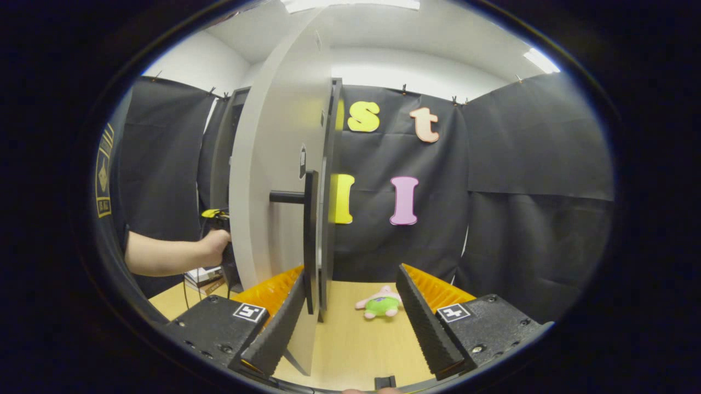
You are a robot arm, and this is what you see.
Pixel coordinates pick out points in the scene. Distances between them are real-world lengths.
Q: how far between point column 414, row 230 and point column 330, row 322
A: About 71.2 cm.
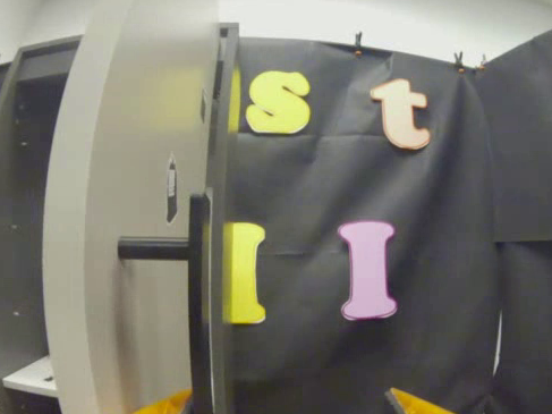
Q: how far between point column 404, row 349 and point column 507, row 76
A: About 110.7 cm.
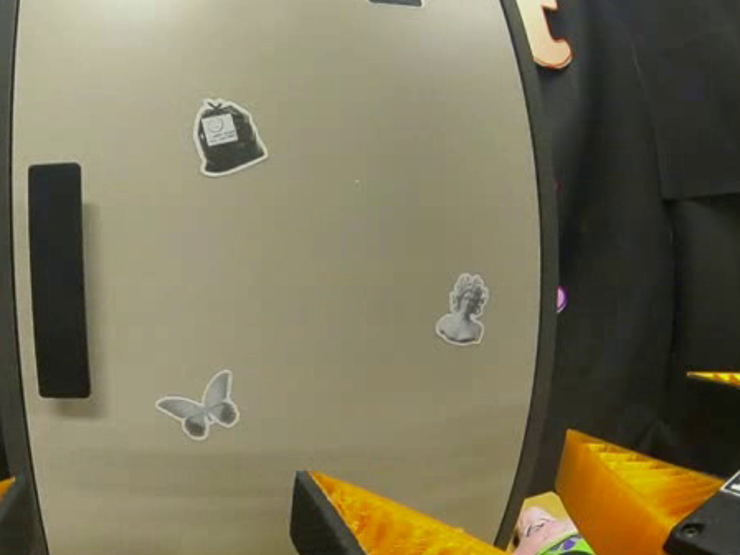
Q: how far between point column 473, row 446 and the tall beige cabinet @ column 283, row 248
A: About 20.8 cm.
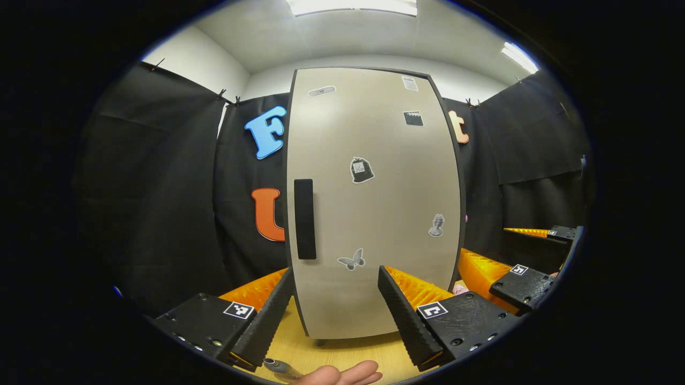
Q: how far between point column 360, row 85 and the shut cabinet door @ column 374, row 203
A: About 29.7 cm.
